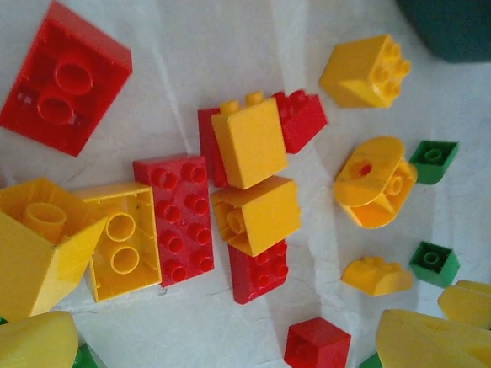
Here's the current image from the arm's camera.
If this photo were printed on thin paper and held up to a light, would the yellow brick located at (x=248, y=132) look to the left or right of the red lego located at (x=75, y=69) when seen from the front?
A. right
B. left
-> A.
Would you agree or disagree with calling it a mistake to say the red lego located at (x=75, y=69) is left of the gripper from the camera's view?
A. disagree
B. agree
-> A.
